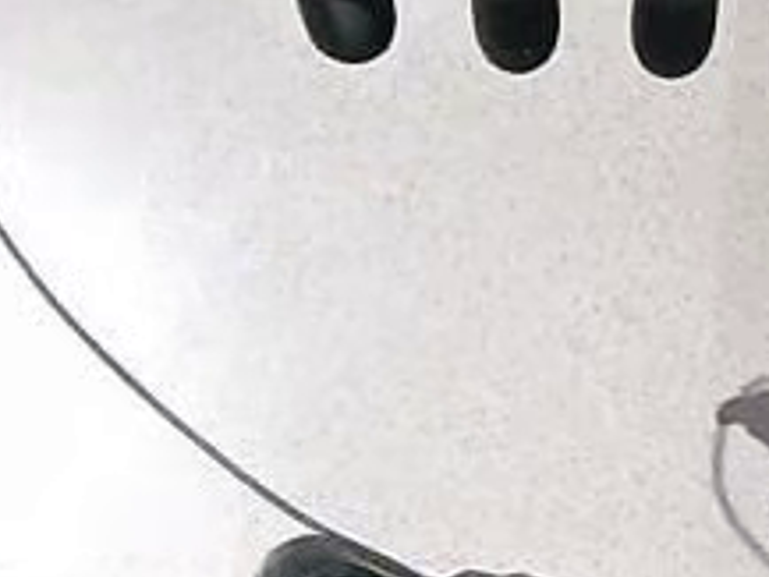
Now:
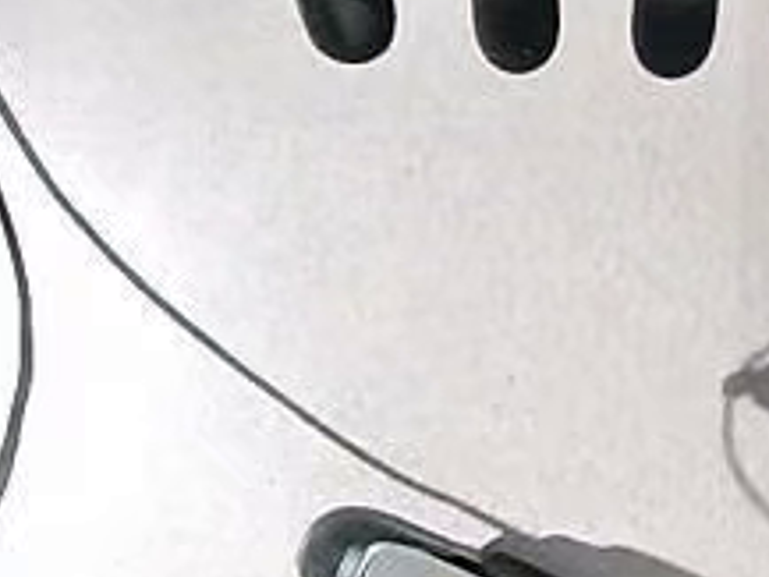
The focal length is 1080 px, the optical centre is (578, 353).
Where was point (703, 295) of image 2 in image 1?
[679, 336]
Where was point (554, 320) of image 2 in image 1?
[527, 354]
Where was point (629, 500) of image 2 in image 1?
[594, 540]
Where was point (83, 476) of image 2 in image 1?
[40, 492]
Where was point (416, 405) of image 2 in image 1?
[383, 434]
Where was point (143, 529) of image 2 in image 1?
[98, 549]
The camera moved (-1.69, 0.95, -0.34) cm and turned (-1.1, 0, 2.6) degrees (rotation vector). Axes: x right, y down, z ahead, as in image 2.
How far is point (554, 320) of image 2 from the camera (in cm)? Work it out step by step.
In image 1: (527, 354)
Lens distortion: small
Without the rotation = (527, 354) rotated by (1.1, 0, -2.6) degrees = (527, 336)
Parallax in x = 527 - 554 = -27 px
Pixels from centre = 527 - 578 = -51 px
Depth = (focal length · move right - pixels from centre · move ahead) / parallax = (1080 · (-1.69) - (-51) · (-0.34)) / (-27) = (-1825.2 - 17.34) / (-27) = -1842.54 / (-27) = 68.2 cm
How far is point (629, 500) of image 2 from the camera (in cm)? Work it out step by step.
In image 1: (594, 540)
Lens distortion: small
Without the rotation = (594, 540) rotated by (1.1, 0, -2.6) degrees = (602, 518)
Parallax in x = 602 - 629 = -27 px
Pixels from centre = 602 - 578 = 24 px
Depth = (focal length · move right - pixels from centre · move ahead) / parallax = (1080 · (-1.69) - 24 · (-0.34)) / (-27) = (-1825.2 - (-8.16)) / (-27) = -1817.04 / (-27) = 67.3 cm
